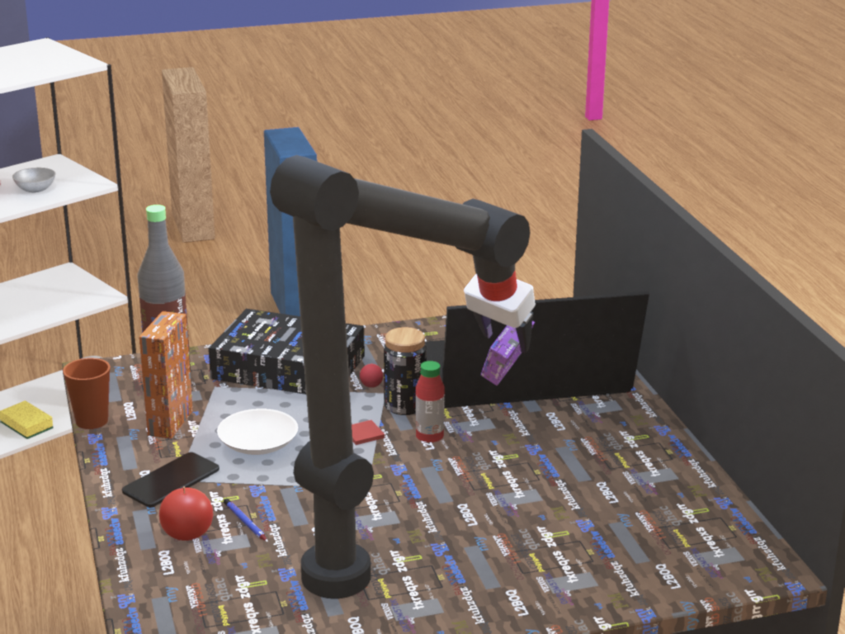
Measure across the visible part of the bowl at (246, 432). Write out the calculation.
Physical size ≈ 12.2 cm
Edge pixels: (218, 432), (296, 432)
Size in the image = 296 - 218 = 78 px
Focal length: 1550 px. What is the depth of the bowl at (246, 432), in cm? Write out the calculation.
Distance from the camera = focal length * physical size / size in the image = 1550 * 12.2 / 78 = 242.4 cm
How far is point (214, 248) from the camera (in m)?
4.633
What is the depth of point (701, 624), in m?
2.056
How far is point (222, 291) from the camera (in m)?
4.360
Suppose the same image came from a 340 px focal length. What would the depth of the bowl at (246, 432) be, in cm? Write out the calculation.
Distance from the camera = focal length * physical size / size in the image = 340 * 12.2 / 78 = 53.2 cm
